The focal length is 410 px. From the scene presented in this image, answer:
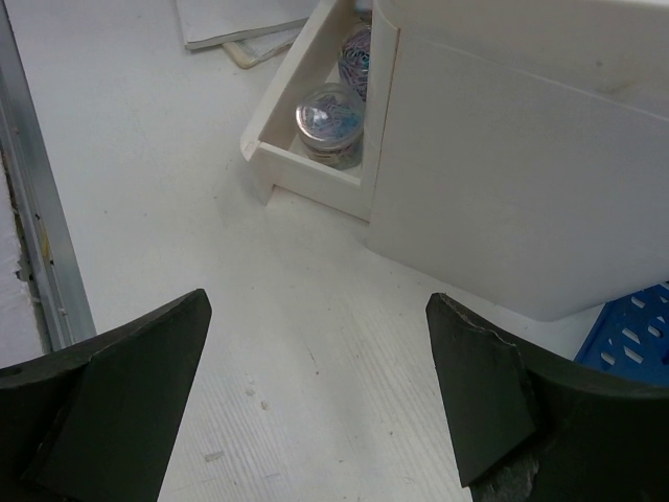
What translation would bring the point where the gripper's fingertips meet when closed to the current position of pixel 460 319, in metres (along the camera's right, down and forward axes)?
(0.042, 0.001, -0.034)

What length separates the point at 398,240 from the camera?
31.2 centimetres

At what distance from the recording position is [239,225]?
37.0 cm

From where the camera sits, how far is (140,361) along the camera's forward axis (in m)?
0.10

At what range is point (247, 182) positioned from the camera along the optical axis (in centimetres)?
38.5

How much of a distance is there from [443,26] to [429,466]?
289mm

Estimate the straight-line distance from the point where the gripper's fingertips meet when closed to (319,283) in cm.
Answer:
20.2

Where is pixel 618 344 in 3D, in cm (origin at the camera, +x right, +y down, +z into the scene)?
(20.7, 6.4, 29.6)

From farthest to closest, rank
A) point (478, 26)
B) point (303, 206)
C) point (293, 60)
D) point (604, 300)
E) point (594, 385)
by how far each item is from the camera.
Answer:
point (303, 206), point (293, 60), point (604, 300), point (478, 26), point (594, 385)

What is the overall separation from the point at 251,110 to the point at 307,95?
0.09 m

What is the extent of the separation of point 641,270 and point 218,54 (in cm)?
42.6

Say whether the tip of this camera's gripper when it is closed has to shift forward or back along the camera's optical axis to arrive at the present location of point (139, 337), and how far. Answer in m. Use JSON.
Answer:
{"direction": "back", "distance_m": 0.051}

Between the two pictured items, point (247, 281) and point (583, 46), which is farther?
point (247, 281)

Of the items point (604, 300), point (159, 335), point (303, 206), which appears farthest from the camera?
point (303, 206)

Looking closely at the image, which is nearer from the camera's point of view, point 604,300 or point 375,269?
point 604,300

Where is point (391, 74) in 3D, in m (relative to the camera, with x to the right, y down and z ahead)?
(0.024, -0.076, 0.170)

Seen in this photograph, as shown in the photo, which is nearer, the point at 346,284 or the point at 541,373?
the point at 541,373

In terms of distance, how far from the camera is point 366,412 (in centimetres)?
31.7

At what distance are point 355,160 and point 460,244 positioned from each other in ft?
0.47

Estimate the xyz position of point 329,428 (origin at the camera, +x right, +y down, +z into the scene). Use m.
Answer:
(-0.004, 0.131, 0.314)

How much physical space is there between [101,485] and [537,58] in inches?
6.71

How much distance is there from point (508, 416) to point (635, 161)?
0.13 m

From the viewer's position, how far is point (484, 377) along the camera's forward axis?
0.317 ft

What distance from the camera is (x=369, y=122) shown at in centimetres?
21.0

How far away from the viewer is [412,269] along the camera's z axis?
0.35m

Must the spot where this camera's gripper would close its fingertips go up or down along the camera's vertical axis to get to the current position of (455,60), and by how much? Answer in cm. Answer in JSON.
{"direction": "up", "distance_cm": 8.9}

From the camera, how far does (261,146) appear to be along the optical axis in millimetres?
310
